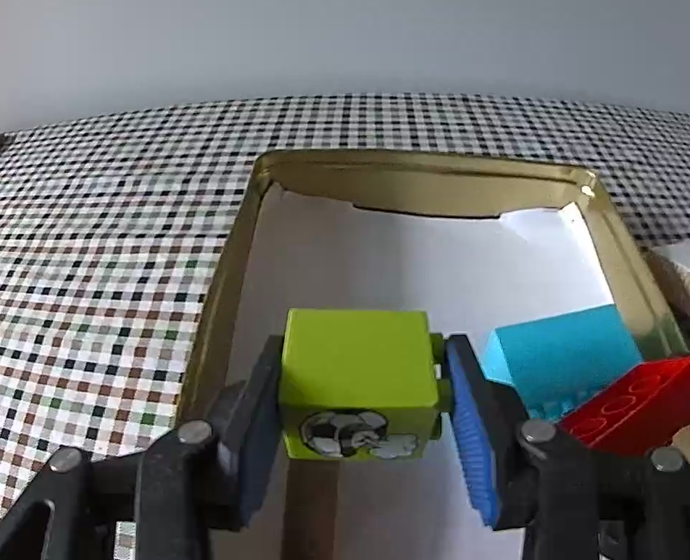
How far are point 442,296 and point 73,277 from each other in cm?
21.9

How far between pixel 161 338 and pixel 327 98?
27.1cm

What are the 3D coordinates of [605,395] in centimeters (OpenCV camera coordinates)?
(9.0, 4.3, 13.2)

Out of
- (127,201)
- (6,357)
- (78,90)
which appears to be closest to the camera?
(6,357)

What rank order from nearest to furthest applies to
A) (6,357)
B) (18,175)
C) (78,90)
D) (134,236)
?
(6,357), (134,236), (18,175), (78,90)

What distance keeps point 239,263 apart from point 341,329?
106mm

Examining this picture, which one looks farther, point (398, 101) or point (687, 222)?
point (398, 101)

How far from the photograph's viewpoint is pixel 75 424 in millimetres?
178

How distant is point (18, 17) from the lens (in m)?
0.301

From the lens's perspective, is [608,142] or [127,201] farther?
[608,142]

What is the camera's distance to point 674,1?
301 millimetres

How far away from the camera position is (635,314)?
0.178 meters

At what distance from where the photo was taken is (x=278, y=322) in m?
0.208

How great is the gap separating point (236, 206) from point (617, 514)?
26.4 cm

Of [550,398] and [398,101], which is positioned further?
[398,101]

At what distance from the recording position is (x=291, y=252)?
0.757 ft

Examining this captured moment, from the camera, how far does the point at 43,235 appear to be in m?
0.264

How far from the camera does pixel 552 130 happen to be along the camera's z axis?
35.0 centimetres

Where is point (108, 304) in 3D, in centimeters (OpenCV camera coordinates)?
(-13.4, 1.7, 22.6)

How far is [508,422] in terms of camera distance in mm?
80

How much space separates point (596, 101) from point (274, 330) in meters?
0.421

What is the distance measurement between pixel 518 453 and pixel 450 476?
0.102 meters

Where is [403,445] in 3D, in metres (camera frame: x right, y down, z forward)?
(0.014, 0.043, 0.108)
